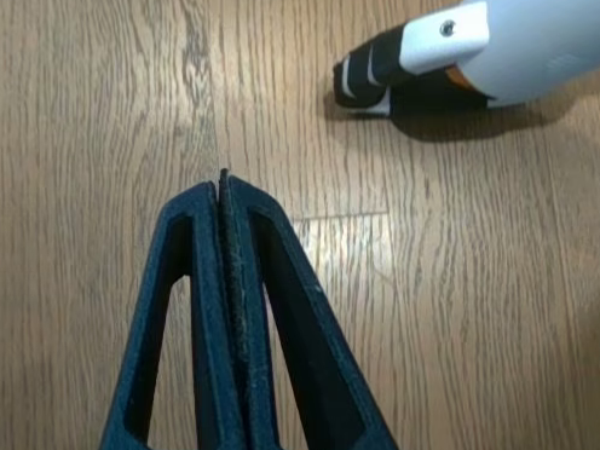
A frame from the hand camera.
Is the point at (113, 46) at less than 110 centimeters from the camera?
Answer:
Yes
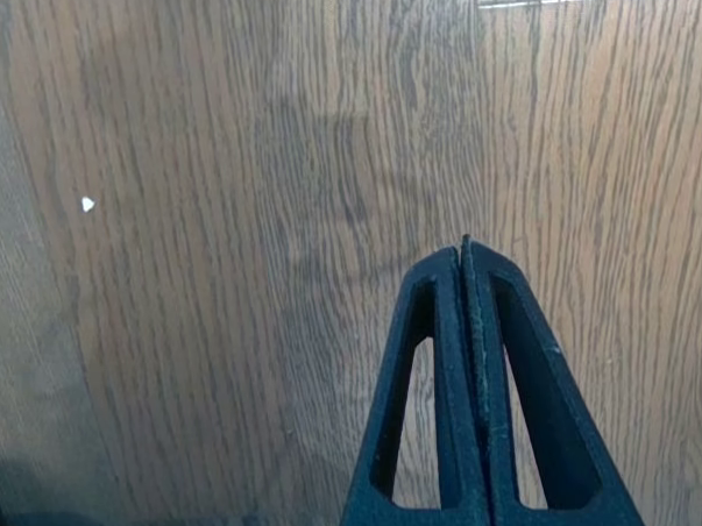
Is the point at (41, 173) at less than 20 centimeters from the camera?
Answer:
No
